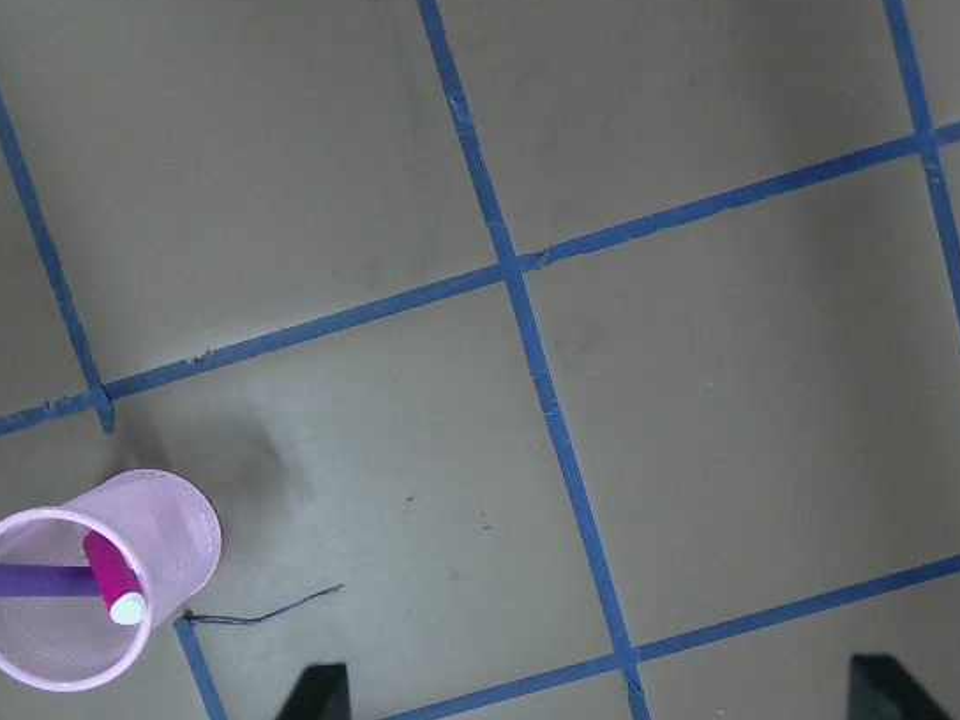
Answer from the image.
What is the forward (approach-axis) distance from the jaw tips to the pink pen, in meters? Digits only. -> 0.231
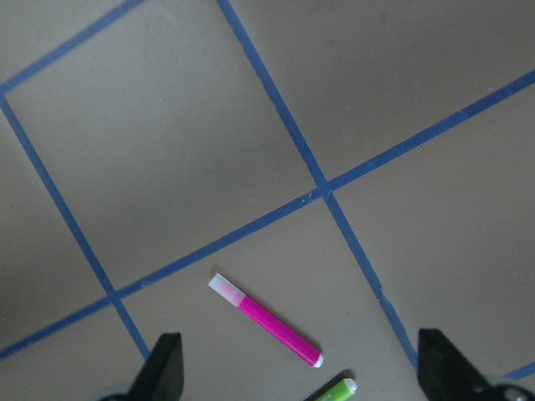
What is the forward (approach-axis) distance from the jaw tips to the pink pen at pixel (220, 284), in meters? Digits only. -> 0.217
